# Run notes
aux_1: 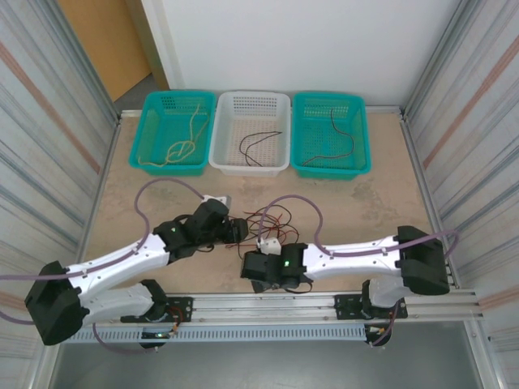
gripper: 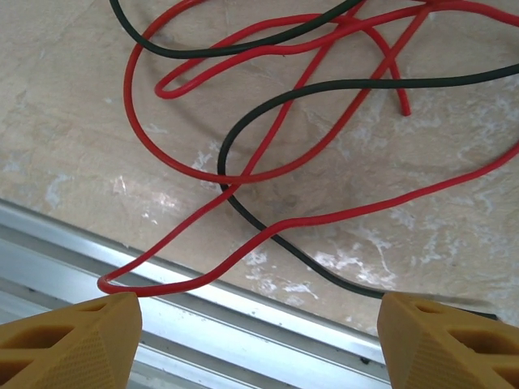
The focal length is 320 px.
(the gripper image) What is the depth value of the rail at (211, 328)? 0.161 m
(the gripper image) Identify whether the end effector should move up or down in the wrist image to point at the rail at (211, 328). down
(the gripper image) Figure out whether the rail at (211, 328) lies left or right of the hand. left
